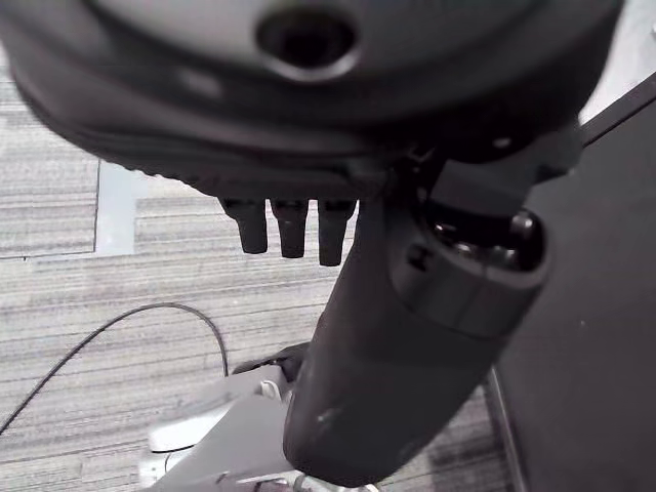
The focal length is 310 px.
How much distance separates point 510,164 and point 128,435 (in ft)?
2.030

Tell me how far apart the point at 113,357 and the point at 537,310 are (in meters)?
0.606

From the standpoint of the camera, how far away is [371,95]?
0.152ft

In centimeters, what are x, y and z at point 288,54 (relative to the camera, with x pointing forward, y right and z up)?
(4.4, -0.6, 2.9)

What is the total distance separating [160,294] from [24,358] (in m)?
0.211

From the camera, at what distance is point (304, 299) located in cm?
59.8

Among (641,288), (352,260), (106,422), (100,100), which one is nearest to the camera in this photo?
(100,100)

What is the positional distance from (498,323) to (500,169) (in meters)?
0.031

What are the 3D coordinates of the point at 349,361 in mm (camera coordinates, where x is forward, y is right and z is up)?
(82, 5, -28)

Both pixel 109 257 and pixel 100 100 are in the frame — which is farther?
pixel 109 257

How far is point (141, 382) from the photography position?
1.647 feet

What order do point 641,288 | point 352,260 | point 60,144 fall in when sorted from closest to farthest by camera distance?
1. point 352,260
2. point 641,288
3. point 60,144

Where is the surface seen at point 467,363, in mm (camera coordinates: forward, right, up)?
(72, 32, -25)

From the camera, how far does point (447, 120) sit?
0.049 meters

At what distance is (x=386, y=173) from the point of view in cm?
6.4

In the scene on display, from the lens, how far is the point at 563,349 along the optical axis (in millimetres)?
304

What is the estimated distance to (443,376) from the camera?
7.6 centimetres

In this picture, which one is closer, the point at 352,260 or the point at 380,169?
the point at 380,169

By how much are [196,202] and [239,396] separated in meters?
0.428

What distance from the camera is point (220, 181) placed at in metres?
0.066

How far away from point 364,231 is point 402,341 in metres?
0.027

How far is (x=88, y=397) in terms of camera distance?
1.580ft

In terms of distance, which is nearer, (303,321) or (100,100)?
(100,100)
